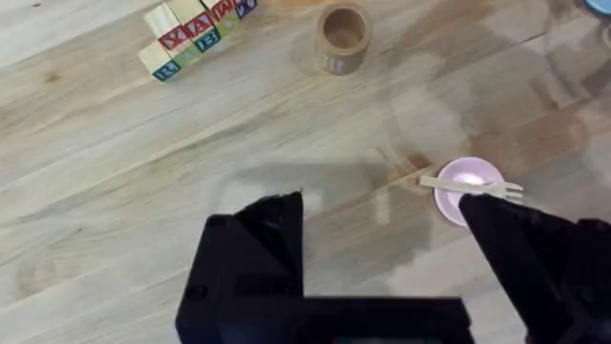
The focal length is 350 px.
The segment joining pixel <191, 28> and the pink plate at <467, 179> has a length of 0.354 m.
The distance from the camera to the pink plate at <467, 179> is 0.401 m.
In camera coordinates, pixel <154, 53> has a depth of 0.398 m.
The Euclidean distance from pixel <311, 96> to pixel <154, 53> measures 0.188 m.
The distance from the camera to pixel <180, 50> comes out to 0.398 m.
The camera is separated from pixel <311, 96> by 0.419 m.
